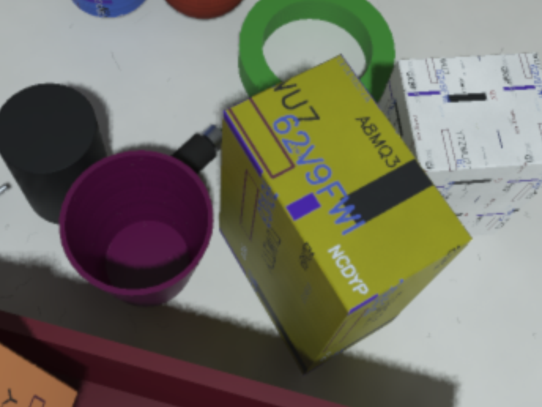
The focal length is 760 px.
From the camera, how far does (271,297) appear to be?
1.424ft

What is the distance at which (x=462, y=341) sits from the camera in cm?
47.4

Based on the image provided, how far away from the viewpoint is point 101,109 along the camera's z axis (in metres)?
0.512

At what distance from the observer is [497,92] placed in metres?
0.402

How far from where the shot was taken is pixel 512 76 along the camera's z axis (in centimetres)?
40.7

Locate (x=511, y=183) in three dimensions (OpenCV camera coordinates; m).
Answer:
(0.130, -0.011, 0.413)

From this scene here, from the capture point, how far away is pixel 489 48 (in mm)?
552

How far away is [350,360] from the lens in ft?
1.525

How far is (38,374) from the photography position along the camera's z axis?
314 millimetres

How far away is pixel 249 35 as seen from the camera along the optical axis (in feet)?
1.683
